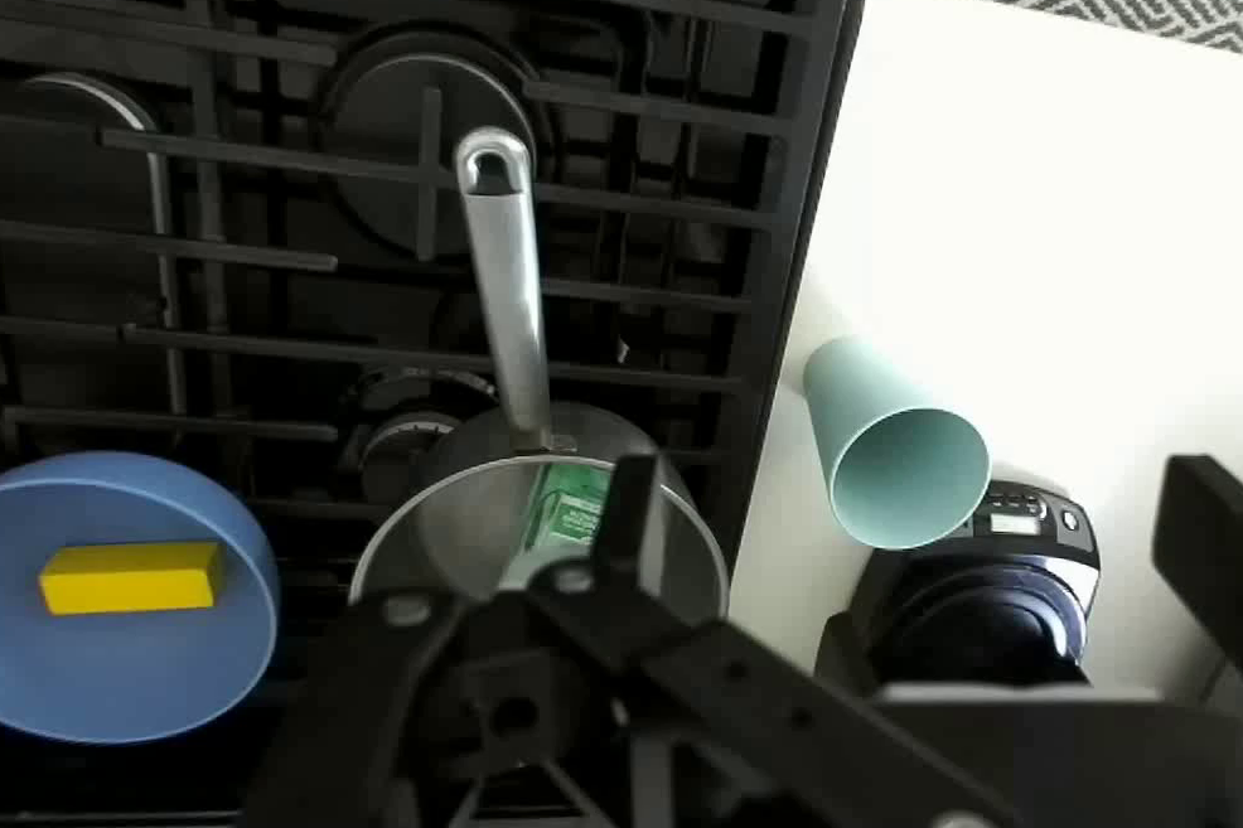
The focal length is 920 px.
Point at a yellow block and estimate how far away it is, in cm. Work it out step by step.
Pixel: (134, 576)
Edges: (128, 543), (132, 612)
Size in the image = sqrt((132 - 128)**2 + (612 - 543)**2) = 69 px
Actual size ~ 3.8 cm
Distance from the camera = focal length * actual size / size in the image = 920 * 3.8 / 69 = 50.7 cm
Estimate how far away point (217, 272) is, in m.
0.474
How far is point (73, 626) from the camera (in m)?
0.521
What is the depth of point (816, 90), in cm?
47.1
